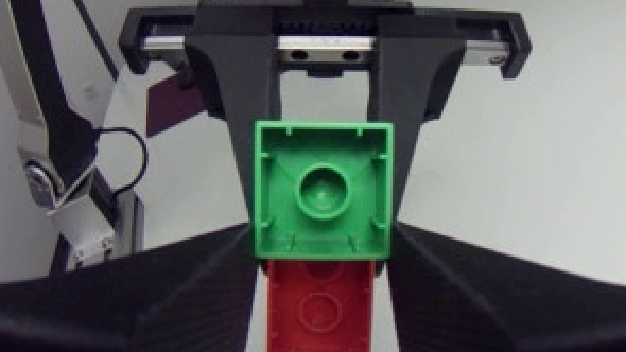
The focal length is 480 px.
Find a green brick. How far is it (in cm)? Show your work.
Location: (321, 162)
Endpoints: (323, 124), (323, 259)
Size in pixels = 259 - 124 = 135 px
Real size: about 3.3 cm
Depth = focal length * real size / size in pixels = 480 * 3.3 / 135 = 11.7 cm
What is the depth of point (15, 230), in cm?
161.1
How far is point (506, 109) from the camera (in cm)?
50.4
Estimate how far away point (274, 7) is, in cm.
17.7
